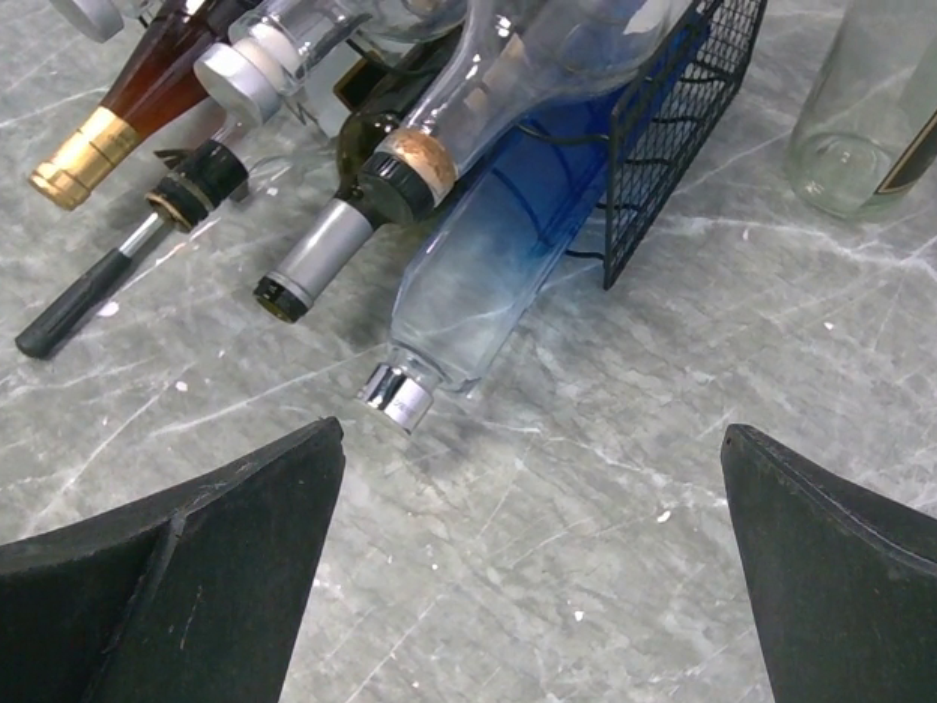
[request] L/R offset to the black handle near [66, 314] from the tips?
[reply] 0.295 metres left, more or less.
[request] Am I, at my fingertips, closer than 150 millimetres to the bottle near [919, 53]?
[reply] No.
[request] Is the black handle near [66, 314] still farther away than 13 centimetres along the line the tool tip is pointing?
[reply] Yes.
